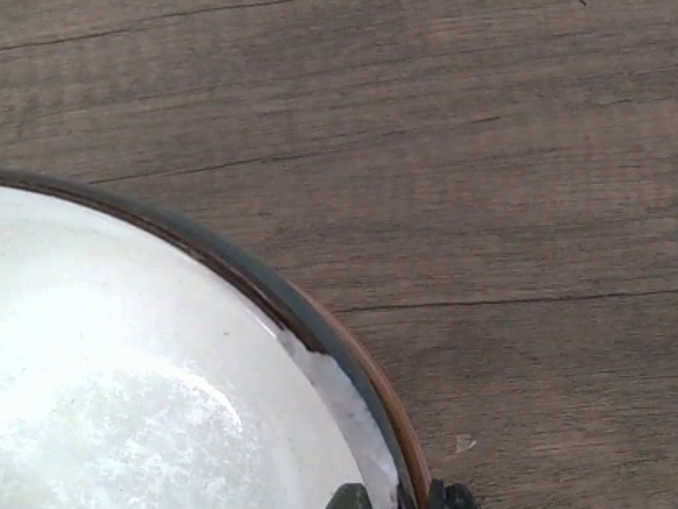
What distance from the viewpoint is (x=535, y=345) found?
172 mm

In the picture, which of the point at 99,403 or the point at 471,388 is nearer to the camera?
the point at 99,403

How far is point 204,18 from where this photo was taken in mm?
217

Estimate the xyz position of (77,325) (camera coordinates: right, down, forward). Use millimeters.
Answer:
(-48, 13, 120)

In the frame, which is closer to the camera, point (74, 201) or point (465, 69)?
point (74, 201)

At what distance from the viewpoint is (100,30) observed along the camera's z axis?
219 millimetres

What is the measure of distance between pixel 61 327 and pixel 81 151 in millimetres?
100

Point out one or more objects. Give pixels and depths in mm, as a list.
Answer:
- bowl (82, 440): 126 mm

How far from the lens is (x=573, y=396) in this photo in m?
0.17

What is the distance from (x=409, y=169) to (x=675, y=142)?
0.08 metres

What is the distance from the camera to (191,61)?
0.695 feet

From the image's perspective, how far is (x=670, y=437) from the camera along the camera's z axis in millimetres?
160

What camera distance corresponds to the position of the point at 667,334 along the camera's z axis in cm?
16.9

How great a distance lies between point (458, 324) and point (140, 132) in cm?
11.4

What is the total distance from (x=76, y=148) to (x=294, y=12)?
0.08 meters

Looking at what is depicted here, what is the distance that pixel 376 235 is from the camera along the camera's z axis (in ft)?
0.61

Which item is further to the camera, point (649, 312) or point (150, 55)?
point (150, 55)

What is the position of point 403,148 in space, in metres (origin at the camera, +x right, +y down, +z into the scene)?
(0.020, -0.032, 0.195)
